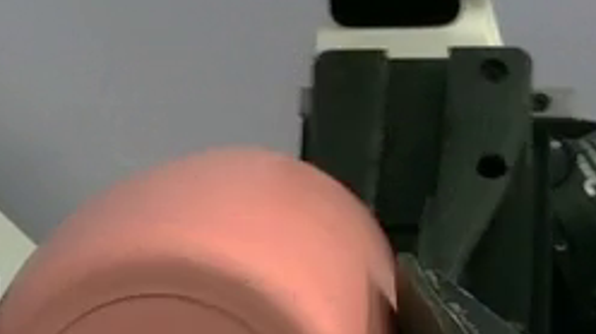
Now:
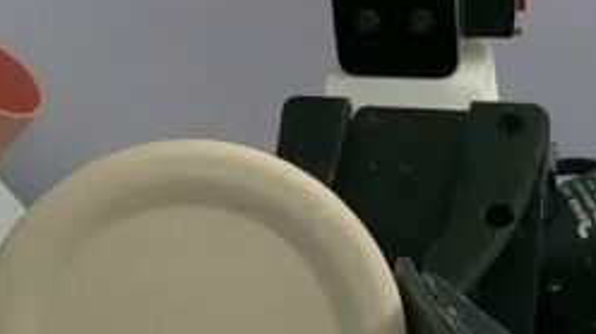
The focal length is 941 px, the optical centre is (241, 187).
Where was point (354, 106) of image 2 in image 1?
moved
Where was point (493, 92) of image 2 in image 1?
moved
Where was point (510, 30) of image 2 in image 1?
moved
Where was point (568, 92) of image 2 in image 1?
out of view
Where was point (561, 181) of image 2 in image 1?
moved
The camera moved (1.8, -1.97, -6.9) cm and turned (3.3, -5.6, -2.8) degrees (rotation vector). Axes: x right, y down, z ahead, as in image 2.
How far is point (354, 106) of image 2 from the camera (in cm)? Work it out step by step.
In image 1: it moved, so can't triangulate
Depth ≈ 30.0 cm
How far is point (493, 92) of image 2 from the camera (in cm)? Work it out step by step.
In image 1: it moved, so can't triangulate
Depth ≈ 30.3 cm
